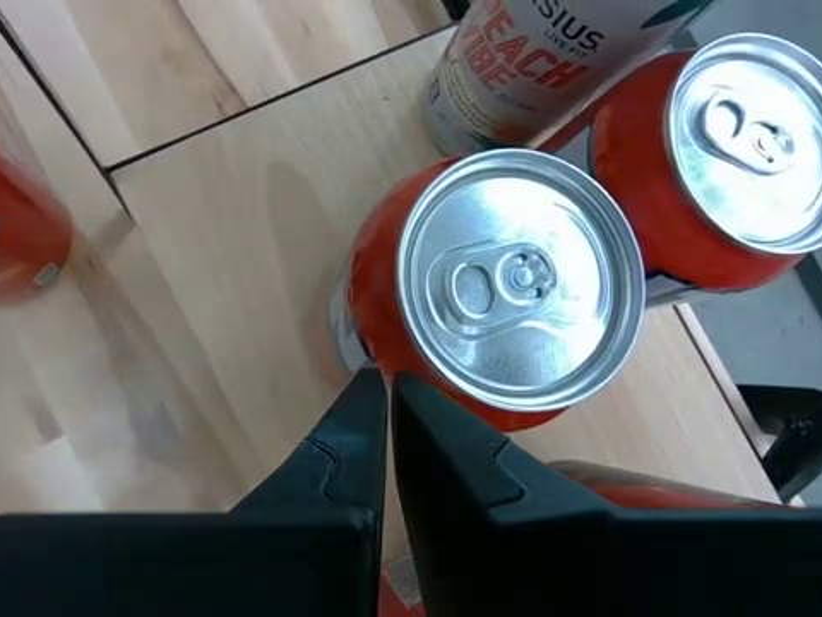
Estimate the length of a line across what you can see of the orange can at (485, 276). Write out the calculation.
Actual size ~ 6.2 cm
Opposite edges: (361, 226), (636, 337)
Size in the image = sqrt((636 - 361)**2 + (337 - 226)**2) = 297 px
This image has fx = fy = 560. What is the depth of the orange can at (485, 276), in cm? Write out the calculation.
Depth = focal length * actual size / size in the image = 560 * 6.2 / 297 = 11.7 cm
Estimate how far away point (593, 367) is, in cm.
11.3
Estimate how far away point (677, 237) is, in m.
0.129
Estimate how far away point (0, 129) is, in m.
0.261
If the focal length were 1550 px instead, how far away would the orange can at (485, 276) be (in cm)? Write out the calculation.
Depth = focal length * actual size / size in the image = 1550 * 6.2 / 297 = 32.4 cm
